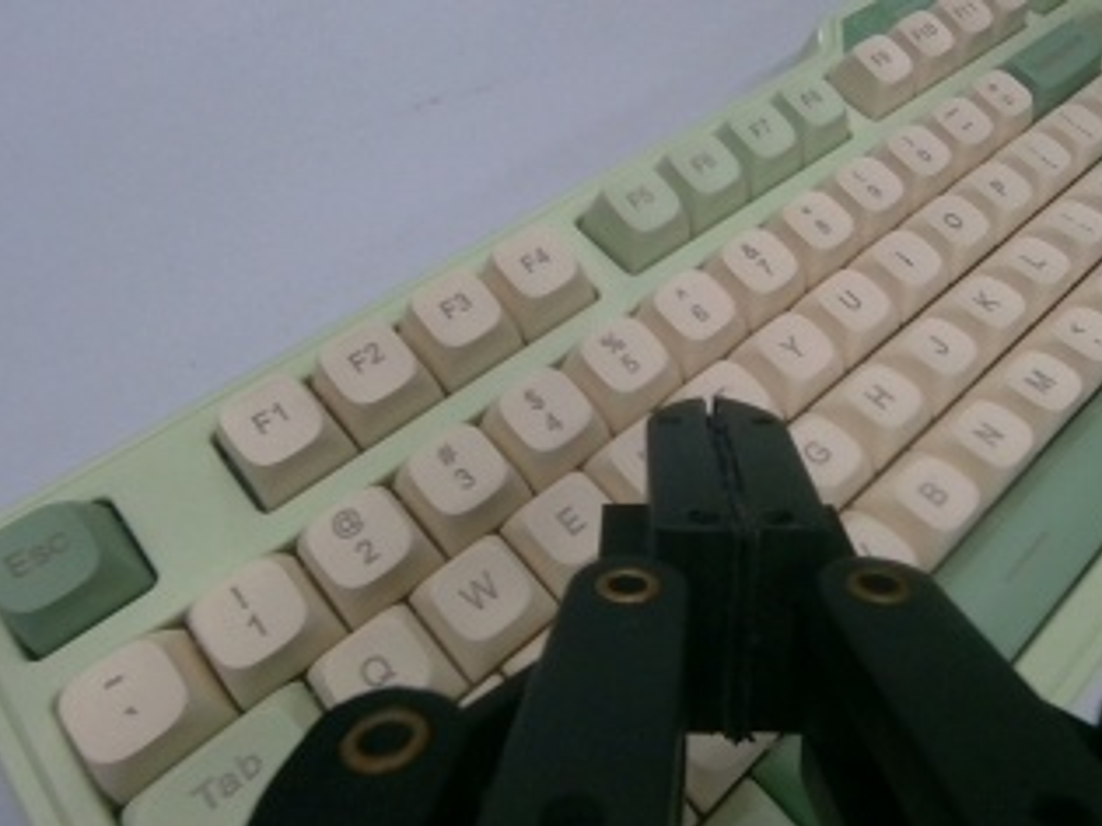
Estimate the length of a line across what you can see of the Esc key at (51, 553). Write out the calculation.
Actual size ≈ 1.9 cm
Opposite edges: (27, 516), (96, 622)
Size in pixels = √((96 − 27)² + (622 − 516)²) = 126 px
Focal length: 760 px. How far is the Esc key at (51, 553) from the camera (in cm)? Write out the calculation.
Distance from the camera = focal length × actual size ÷ size in pixels = 760 × 1.9 ÷ 126 = 11.5 cm
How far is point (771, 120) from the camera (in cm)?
17.9
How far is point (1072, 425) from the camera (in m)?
0.153
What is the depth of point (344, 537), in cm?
12.1
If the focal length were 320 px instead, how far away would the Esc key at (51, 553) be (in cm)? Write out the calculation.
Distance from the camera = focal length × actual size ÷ size in pixels = 320 × 1.9 ÷ 126 = 4.8 cm
